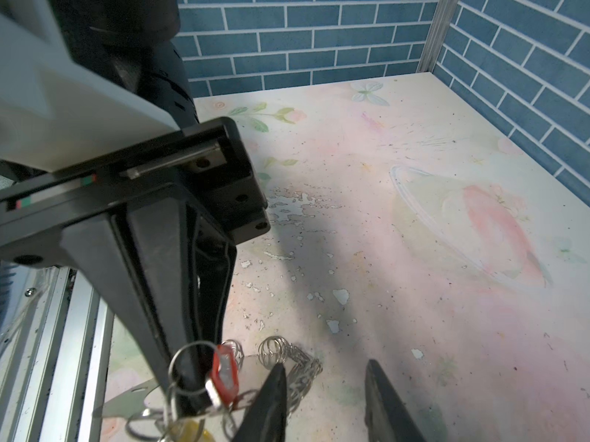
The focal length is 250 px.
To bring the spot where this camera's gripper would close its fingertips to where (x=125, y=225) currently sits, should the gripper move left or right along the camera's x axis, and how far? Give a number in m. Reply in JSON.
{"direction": "left", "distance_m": 0.074}

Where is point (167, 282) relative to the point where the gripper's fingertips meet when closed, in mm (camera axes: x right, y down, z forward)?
(-56, -33, 5)

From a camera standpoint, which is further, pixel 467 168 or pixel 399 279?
pixel 467 168

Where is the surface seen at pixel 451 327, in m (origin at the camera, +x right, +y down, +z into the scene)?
(0.184, 0.116, 0.268)

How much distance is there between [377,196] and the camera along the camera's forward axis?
0.391 metres

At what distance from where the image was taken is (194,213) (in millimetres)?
110

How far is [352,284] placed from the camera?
0.304 meters

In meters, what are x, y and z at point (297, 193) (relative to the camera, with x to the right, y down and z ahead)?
(0.006, -0.039, 0.396)

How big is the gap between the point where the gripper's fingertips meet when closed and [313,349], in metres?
0.186

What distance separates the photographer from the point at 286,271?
0.318 metres

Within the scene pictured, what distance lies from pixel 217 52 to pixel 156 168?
579 mm

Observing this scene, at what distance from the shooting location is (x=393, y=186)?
1.326 ft

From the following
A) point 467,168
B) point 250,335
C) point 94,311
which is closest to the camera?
point 250,335

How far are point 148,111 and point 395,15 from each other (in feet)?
2.367

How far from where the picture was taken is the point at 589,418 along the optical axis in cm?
21.0

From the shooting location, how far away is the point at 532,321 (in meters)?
0.267

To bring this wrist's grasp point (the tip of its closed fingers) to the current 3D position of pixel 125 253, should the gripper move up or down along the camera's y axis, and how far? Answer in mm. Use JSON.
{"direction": "up", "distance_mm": 43}

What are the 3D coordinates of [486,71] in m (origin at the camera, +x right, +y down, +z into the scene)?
(0.443, -0.323, 0.541)

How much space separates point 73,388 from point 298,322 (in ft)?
0.722

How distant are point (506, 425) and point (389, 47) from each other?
2.470 feet

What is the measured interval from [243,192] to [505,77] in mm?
669

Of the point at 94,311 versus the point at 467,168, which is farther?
the point at 467,168

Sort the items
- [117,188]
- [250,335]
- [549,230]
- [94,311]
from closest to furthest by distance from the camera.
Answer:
[117,188] → [250,335] → [94,311] → [549,230]

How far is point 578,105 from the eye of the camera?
389 millimetres

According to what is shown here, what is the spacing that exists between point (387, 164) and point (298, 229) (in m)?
0.208

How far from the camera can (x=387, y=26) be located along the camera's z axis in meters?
0.612

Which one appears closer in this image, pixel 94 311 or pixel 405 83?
pixel 94 311
